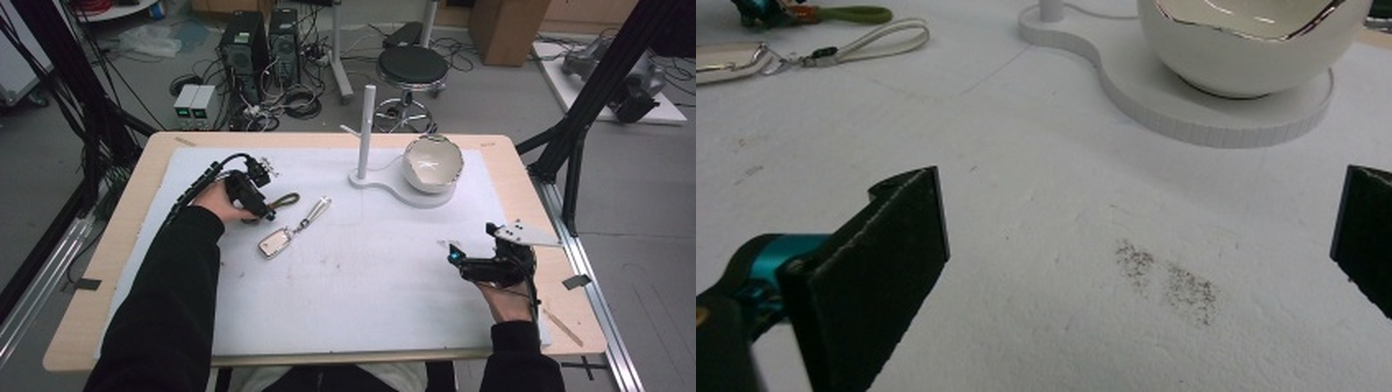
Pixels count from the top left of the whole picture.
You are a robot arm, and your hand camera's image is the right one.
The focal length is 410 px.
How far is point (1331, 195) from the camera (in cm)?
22.1
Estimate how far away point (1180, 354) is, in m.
0.160
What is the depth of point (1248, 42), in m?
0.208
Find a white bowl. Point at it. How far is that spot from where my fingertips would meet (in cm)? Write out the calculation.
Where the fingertips would meet: pixel (1126, 196), depth ≈ 11.2 cm
White bowl: pixel (1259, 10), depth ≈ 27.9 cm
Ahead = object depth - fingertip depth = 27.9 - 11.2 = 16.7 cm
Right of the fingertips ≈ 10.5 cm
Down from the fingertips ≈ -11.6 cm
Straight-line distance = sqrt(ahead^2 + right^2 + down^2) = sqrt(16.7^2 + 10.5^2 + (-11.6)^2) = 22.9 cm
